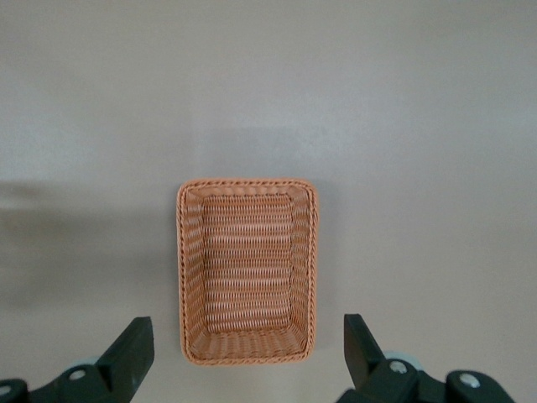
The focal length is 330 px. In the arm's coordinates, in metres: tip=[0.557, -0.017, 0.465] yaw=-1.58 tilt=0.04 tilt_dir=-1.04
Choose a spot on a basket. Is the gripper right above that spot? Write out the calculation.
Basket: pixel (181, 269)
Where the gripper would land: (254, 211)
Offset right in the picture ≈ -0.129 m
Offset up in the picture ≈ -0.093 m
Picture right, in the arm's axes = (cos(yaw), sin(yaw)) = (cos(-1.58), sin(-1.58)) = (-0.009, -1.000)
Picture up, in the arm's axes = (-sin(yaw), cos(yaw)) = (1.000, -0.009)
Move = offset right × picture right + offset up × picture up = -0.129 × (-0.009, -1.000) + (-0.093) × (1.000, -0.009) = (-0.092, 0.130) m
New position = tip + move = (0.557, -0.017) + (-0.092, 0.130) = (0.465, 0.113) m
Distance to move = √((-0.092)² + 0.130²) = 0.159 m
Lined up (within 0.02 m)? 0.159 ≥ 0.02, so no
